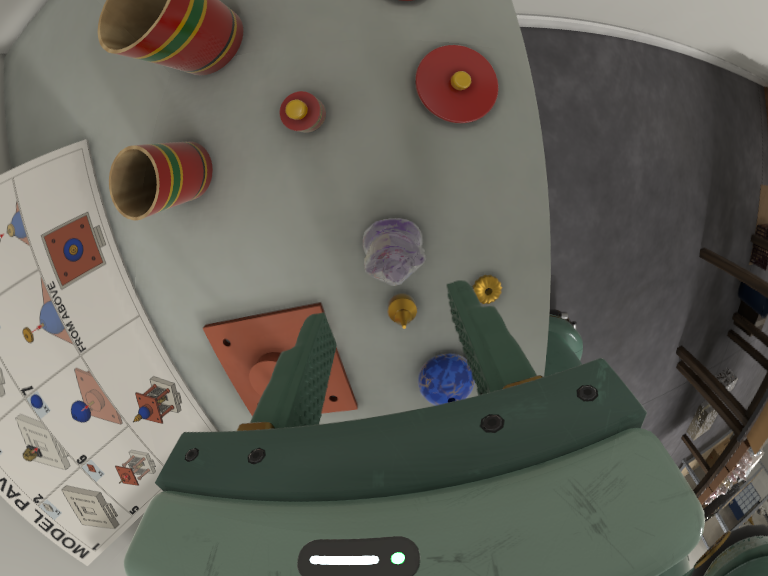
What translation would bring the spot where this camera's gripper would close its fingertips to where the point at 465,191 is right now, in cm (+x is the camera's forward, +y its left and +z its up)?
(9.5, -6.5, 9.3)

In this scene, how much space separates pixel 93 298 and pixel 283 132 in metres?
0.26

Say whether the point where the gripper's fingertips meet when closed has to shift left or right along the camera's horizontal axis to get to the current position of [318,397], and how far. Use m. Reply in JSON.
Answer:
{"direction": "left", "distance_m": 0.028}

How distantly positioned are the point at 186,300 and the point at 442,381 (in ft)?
0.90

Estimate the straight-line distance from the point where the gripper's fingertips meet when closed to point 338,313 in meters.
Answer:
0.15

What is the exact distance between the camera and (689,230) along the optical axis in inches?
40.92

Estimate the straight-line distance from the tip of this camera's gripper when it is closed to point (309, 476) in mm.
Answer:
104

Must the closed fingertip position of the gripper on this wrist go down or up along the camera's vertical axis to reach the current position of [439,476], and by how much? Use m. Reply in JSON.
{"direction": "down", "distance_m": 0.019}

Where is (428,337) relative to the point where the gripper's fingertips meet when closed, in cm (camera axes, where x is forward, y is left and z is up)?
(15.4, -4.1, -3.5)

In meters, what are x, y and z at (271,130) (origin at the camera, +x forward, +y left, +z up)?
(0.224, 0.091, 0.128)

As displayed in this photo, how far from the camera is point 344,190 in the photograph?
0.810 feet

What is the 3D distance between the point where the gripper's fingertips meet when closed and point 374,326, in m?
0.15

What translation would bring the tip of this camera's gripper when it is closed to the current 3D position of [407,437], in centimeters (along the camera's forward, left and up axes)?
(-9.5, -0.2, -1.6)

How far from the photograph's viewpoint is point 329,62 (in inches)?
7.95

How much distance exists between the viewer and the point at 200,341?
0.31 metres

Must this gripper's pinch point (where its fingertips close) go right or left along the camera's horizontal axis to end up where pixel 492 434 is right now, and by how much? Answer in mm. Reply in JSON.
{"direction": "right", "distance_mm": 18}

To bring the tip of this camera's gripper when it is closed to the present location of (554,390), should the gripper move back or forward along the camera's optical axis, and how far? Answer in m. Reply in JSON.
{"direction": "back", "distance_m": 0.096}

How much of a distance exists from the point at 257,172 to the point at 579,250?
1.24 meters

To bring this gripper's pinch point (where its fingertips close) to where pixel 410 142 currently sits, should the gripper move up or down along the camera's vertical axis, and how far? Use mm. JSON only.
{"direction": "up", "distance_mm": 128}

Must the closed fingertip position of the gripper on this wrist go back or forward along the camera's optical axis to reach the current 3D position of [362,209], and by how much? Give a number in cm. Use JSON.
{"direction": "forward", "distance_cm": 10.2}
